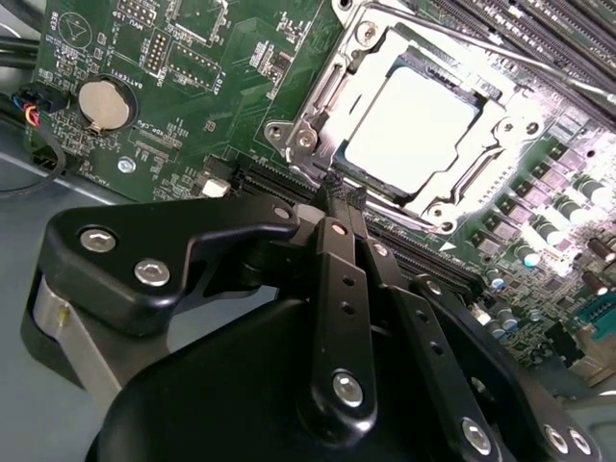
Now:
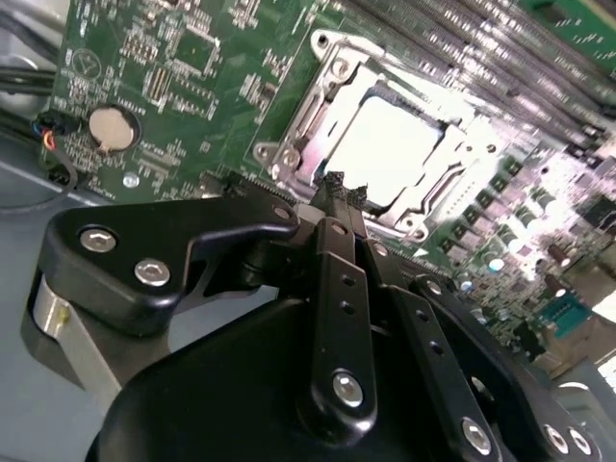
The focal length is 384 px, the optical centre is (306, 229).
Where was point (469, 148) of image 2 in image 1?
[508, 127]
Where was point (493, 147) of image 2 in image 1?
[535, 126]
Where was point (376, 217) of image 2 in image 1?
[401, 206]
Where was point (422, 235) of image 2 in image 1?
[450, 227]
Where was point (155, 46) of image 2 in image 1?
[153, 9]
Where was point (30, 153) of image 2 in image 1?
[14, 135]
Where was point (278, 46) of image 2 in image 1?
[294, 9]
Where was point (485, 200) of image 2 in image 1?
[522, 188]
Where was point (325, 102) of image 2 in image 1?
[348, 73]
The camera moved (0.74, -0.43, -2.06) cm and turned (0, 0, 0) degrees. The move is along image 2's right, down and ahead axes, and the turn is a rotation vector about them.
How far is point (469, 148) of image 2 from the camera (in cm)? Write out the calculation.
Same point in image 1: (508, 127)
Lens distortion: small
Without the rotation = (508, 127) rotated by (0, 0, 0) degrees = (508, 127)
Disparity in x = 508 - 469 = 39 px
Pixels from centre = 508 - 306 = 202 px
Depth = (focal length * move right - pixels from centre * move ahead) / disparity = (384 * 0.74 - 202 * (-2.06)) / 39 = (284.16 - (-416.12)) / 39 = 700.28 / 39 = 18.0 cm
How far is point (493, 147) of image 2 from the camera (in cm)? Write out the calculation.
Same point in image 1: (535, 126)
Lens distortion: small
Without the rotation = (535, 126) rotated by (0, 0, 0) degrees = (535, 126)
Disparity in x = 535 - 493 = 42 px
Pixels from centre = 535 - 306 = 229 px
Depth = (focal length * move right - pixels from centre * move ahead) / disparity = (384 * 0.74 - 229 * (-2.06)) / 42 = (284.16 - (-471.74)) / 42 = 755.9 / 42 = 18.0 cm
